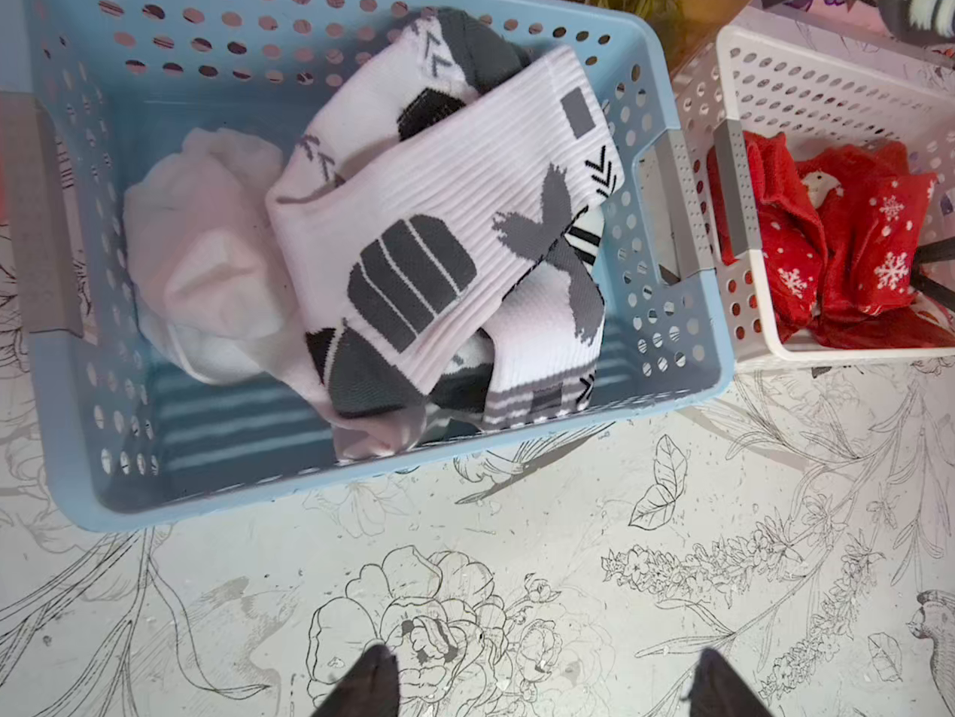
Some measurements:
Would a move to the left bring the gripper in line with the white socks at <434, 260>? yes
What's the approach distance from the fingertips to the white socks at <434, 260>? Still 16.5 centimetres.
